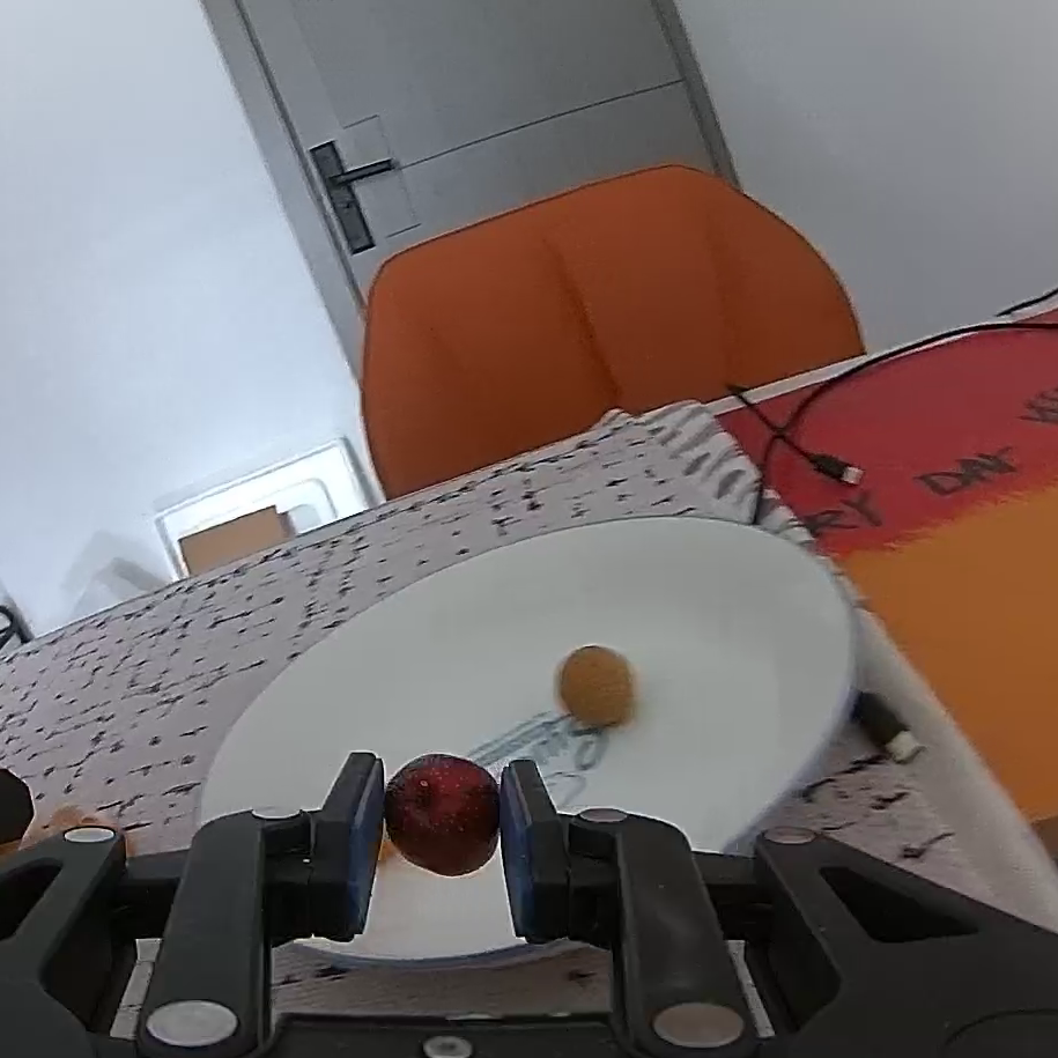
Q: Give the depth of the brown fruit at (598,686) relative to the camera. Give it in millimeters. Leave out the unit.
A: 266
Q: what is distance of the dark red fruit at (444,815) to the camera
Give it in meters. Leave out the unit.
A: 0.122
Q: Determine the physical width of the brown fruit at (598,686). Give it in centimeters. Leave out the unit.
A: 2.6
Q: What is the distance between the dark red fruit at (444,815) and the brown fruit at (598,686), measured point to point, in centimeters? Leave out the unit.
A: 15.2
